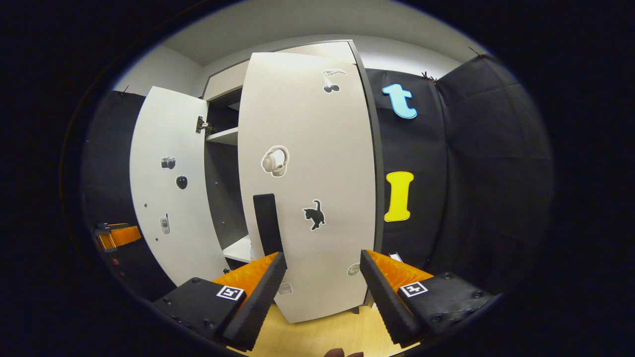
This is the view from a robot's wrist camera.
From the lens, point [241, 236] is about 58.8 centimeters away.
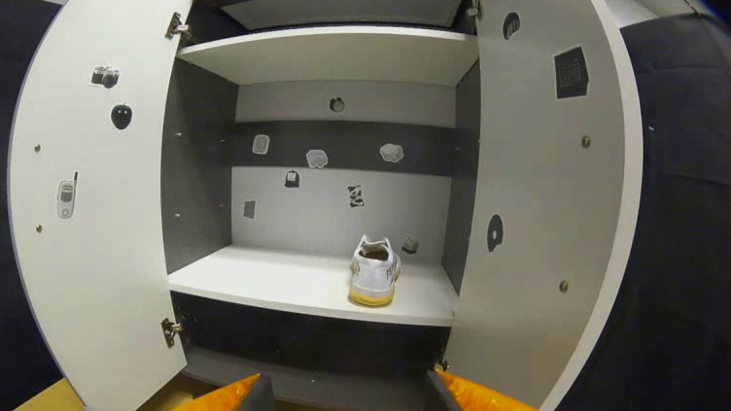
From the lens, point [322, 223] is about 69.7 centimeters away.
